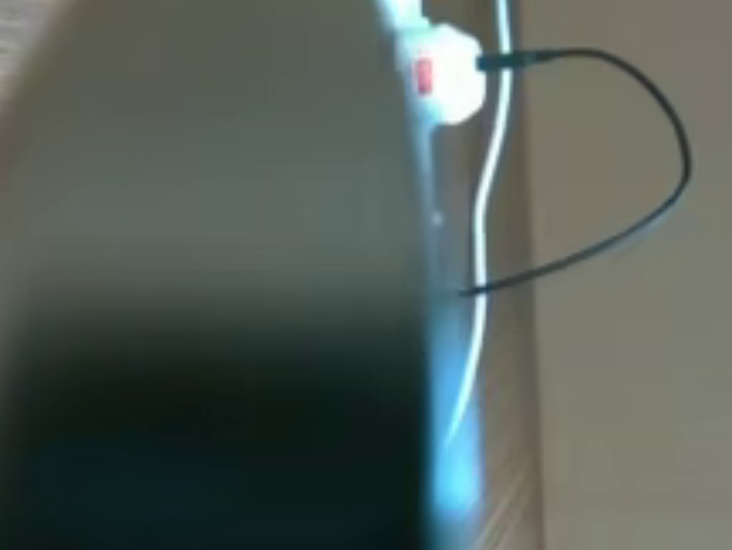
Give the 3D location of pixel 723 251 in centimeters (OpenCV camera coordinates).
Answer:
(28.1, -1.8, 90.7)

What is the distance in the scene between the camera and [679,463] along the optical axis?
37.20 inches

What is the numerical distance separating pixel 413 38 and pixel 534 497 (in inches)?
20.96

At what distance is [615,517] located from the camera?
972 millimetres

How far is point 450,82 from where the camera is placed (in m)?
0.555

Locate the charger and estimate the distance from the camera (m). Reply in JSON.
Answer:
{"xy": [450, 75], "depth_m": 0.554}

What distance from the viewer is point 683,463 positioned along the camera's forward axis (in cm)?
94.4

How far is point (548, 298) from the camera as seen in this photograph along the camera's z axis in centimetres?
96.4

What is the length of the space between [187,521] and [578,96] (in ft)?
2.871

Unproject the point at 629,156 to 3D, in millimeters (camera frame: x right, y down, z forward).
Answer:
(211, -96, 922)

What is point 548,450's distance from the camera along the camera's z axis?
3.214 feet

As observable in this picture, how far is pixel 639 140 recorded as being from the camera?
3.005 ft

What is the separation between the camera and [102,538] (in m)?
0.090
